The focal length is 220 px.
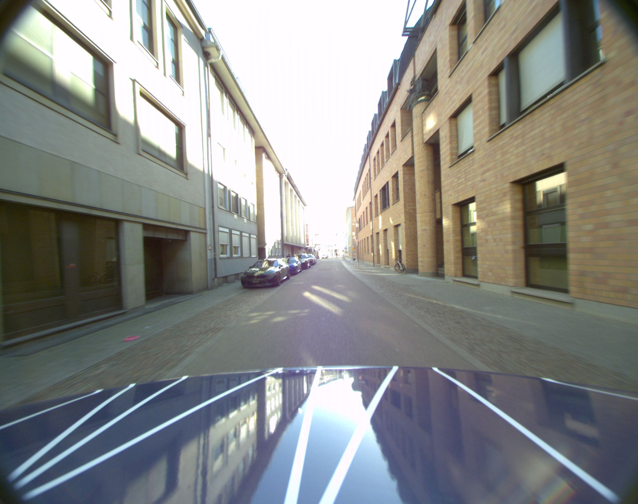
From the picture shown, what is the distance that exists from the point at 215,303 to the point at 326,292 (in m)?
4.36

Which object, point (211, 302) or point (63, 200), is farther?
point (211, 302)

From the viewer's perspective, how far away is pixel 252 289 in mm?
11521

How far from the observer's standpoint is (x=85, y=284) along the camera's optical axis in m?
5.75

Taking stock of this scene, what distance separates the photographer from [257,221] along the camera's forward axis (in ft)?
66.7

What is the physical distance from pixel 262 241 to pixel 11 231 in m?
16.0

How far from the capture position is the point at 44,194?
462 centimetres

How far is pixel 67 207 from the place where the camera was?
16.4 ft

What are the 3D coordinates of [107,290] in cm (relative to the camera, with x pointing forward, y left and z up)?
(630, 599, -102)

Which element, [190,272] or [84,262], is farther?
[190,272]

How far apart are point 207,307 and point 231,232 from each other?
255 inches

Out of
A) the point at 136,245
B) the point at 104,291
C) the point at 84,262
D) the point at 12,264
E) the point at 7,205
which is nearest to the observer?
the point at 7,205

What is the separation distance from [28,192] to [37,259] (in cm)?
142

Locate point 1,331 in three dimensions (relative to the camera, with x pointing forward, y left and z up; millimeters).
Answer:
(4041, 5756, -1393)

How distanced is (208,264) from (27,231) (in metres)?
5.97

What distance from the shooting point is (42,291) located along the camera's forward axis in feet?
16.2

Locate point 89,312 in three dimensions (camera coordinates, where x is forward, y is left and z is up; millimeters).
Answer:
(5497, 5662, -1429)

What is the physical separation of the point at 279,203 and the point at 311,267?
844cm

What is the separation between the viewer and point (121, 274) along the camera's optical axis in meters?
6.27

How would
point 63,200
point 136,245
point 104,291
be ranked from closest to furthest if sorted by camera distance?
point 63,200 < point 104,291 < point 136,245

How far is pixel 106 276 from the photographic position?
629cm

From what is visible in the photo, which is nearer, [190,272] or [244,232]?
[190,272]

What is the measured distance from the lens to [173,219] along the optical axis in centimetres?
839
